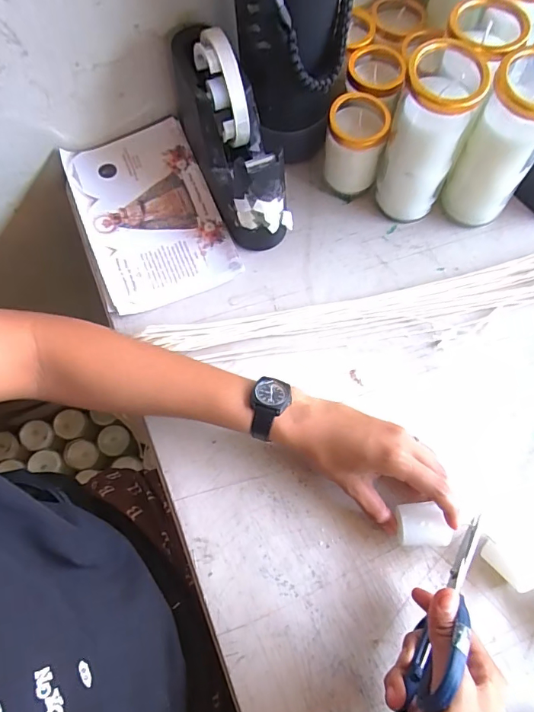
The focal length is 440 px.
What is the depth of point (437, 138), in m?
0.393
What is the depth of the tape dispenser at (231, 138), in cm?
42.6
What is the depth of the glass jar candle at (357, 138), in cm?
46.4
